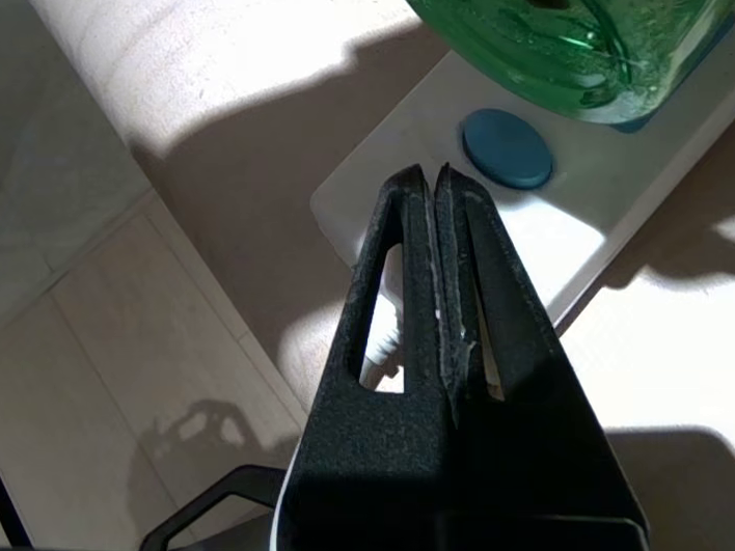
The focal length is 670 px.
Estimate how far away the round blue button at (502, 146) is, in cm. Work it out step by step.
Actual span ≈ 2.0 cm
Edges: (465, 118), (548, 181)
Span in the image = √((548 - 465)² + (181 - 118)²) = 104 px
Depth = focal length · actual span / span in the image = 670 · 2.0 / 104 = 12.9 cm
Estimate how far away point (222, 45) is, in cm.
20.2
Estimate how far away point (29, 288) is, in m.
1.05
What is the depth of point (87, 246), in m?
1.04
